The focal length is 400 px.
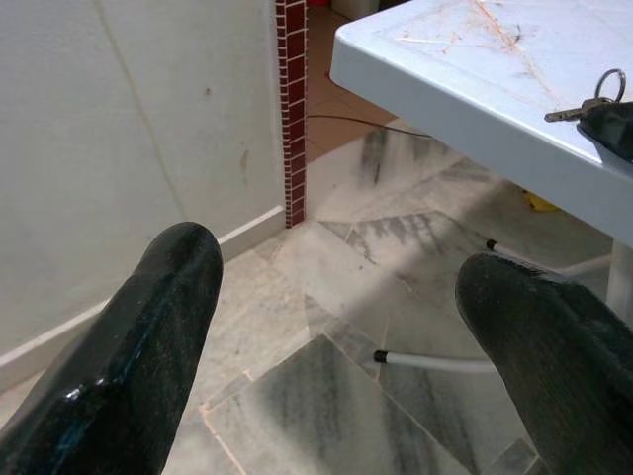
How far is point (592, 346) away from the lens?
6.2cm

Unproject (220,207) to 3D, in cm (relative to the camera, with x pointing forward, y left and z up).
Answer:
(94.6, 23.9, 6.4)

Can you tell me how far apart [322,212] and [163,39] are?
643 mm

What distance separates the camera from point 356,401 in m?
0.85

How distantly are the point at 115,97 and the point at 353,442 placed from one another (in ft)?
2.55

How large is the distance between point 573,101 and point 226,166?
71.6 cm

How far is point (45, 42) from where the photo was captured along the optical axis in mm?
547

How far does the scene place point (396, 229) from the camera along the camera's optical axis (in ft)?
3.75

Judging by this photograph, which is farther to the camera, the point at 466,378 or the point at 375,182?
the point at 375,182

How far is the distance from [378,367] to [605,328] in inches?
34.69

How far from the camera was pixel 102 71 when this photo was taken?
61.3 cm

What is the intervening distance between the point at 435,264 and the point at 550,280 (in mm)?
1026

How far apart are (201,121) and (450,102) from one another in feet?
1.96

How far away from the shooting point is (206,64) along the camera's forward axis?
0.72 m

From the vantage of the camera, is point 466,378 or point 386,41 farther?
point 466,378

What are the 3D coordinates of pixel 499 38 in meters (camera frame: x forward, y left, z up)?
(0.362, -0.162, 0.178)

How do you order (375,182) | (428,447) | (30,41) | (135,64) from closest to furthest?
(30,41) < (135,64) < (428,447) < (375,182)

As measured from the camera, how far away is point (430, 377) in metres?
0.89

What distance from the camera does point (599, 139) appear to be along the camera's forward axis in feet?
0.82

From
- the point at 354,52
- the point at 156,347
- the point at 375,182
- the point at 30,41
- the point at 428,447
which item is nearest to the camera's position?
the point at 156,347

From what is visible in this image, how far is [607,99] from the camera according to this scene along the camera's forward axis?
0.28 meters

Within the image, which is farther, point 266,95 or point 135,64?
point 266,95

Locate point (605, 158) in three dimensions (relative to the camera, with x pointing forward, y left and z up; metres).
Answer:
(0.248, -0.176, 0.047)
